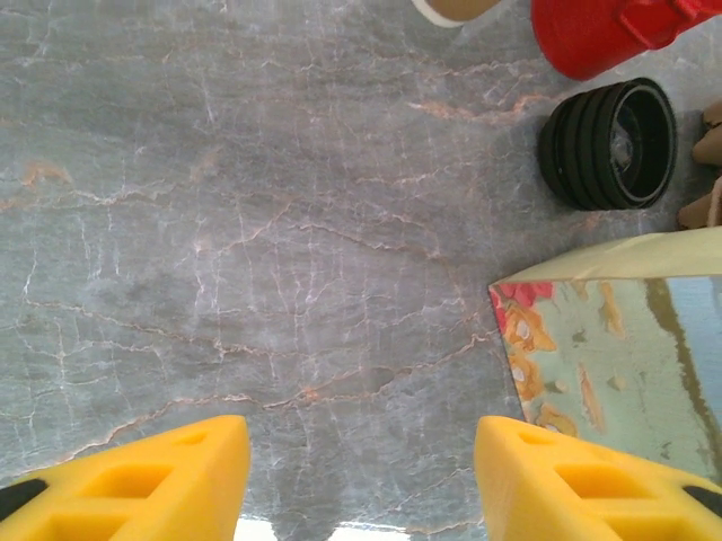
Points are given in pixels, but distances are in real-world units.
A straight line from point (628,170) to point (584,461) would be 326 millimetres long.
The camera's distance to point (628,170) comes out to 329 millimetres.
Going straight from point (669,461) to point (23,104) covers 374 millimetres.
Point (377,327) is at a depth of 283 millimetres.
The estimated depth of point (669,461) from the camera is 231 millimetres.
In the real scene, point (377,327) and point (499,404) are separated by 114 millimetres, point to point.
The range from the camera to point (499,404) is 318 millimetres.
